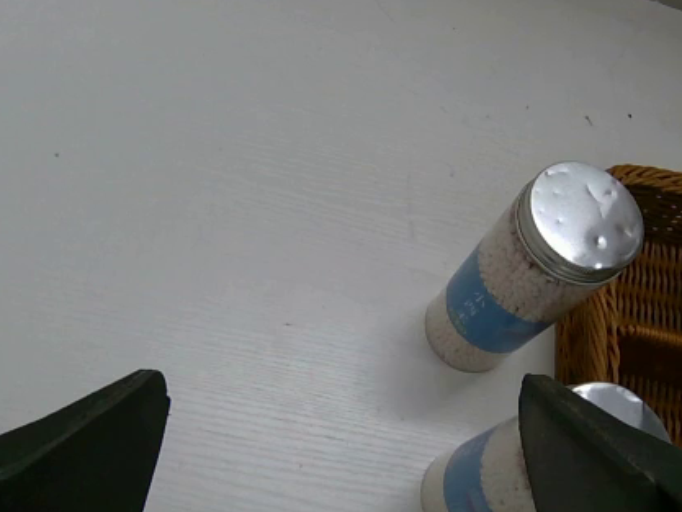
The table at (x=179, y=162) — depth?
43.2 centimetres.
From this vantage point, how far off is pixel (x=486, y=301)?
32.6 centimetres.
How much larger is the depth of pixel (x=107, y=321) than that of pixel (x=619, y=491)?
28.7 centimetres.
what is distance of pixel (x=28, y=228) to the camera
39.2 centimetres.
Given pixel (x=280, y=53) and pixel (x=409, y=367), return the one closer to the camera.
Pixel (x=409, y=367).
